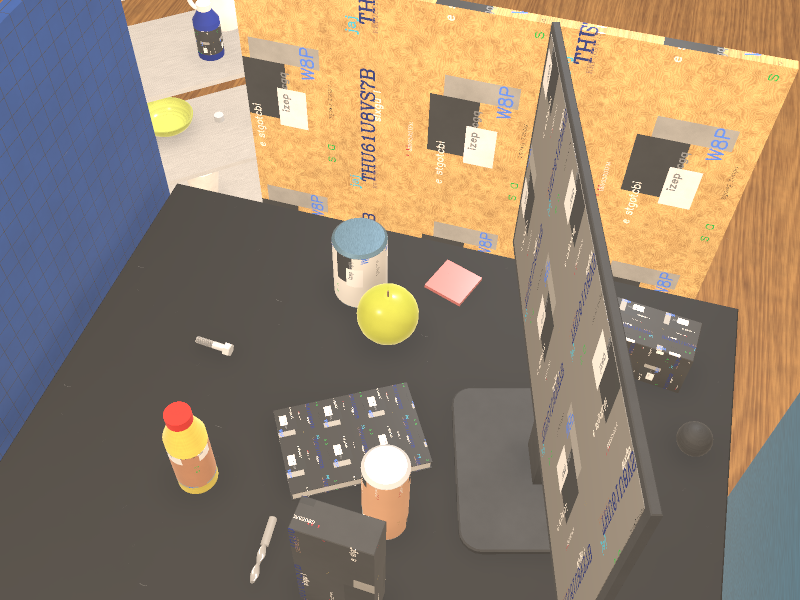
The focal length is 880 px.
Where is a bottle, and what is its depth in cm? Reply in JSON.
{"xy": [189, 449], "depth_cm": 96.8}
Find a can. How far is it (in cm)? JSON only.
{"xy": [358, 258], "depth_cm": 113.9}
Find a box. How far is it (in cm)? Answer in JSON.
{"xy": [337, 552], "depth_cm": 83.5}
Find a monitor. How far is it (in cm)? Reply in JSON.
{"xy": [565, 384], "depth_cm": 82.0}
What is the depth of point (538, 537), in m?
1.01
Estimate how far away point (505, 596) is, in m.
0.98
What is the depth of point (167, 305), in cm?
122.0
